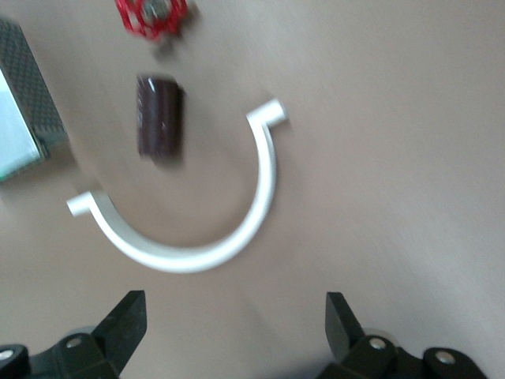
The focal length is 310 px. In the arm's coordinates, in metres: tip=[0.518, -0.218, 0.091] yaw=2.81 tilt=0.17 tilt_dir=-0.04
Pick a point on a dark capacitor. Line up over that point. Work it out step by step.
Dark capacitor: pixel (158, 117)
Where the gripper would land: (261, 250)
Offset right in the picture ~ -0.075 m
Offset up in the picture ~ 0.111 m
Picture right, in the arm's axes = (cos(yaw), sin(yaw)) = (cos(2.81), sin(2.81)) = (-0.946, 0.326)
Picture up, in the arm's axes = (-sin(yaw), cos(yaw)) = (-0.326, -0.946)
Move = offset right * picture right + offset up * picture up = -0.075 * (-0.946, 0.326) + 0.111 * (-0.326, -0.946) = (0.035, -0.129) m
Goal = tip + move = (0.518, -0.218) + (0.035, -0.129) = (0.553, -0.347) m
Distance to move = sqrt(0.035**2 + (-0.129)**2) = 0.134 m
Lined up to begin with (within 0.02 m)? 0.134 >= 0.02, so no
